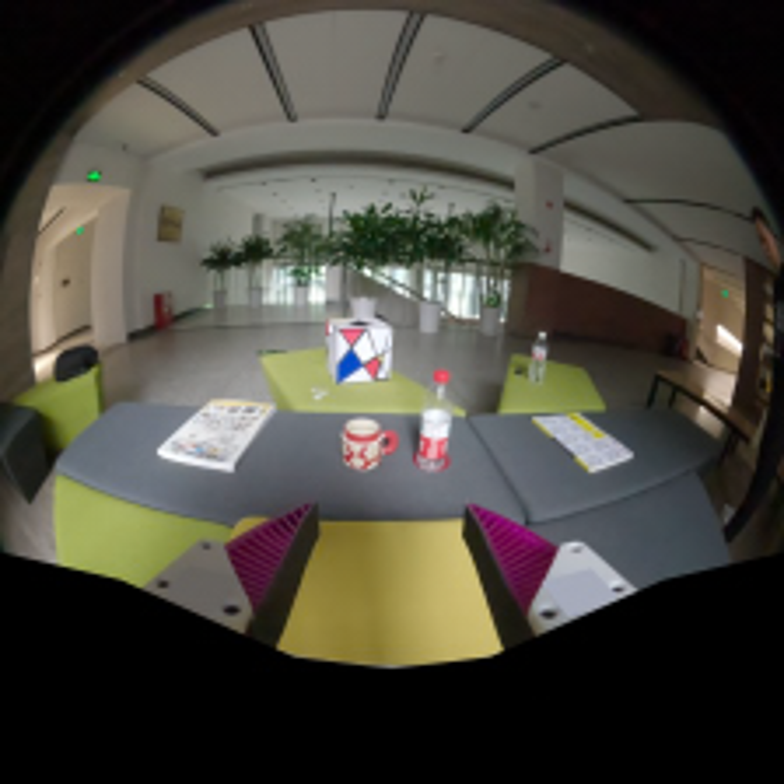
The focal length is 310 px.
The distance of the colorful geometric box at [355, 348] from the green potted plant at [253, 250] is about 555 centimetres.
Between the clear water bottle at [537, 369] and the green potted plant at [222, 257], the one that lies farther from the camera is the green potted plant.
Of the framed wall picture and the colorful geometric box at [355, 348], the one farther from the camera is the framed wall picture.
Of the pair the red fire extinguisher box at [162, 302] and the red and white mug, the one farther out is the red fire extinguisher box.
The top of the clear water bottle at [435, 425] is 22 centimetres above the table.
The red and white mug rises 9 centimetres from the table.
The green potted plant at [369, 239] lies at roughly 339 centimetres from the camera.
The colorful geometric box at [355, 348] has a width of 23 centimetres.
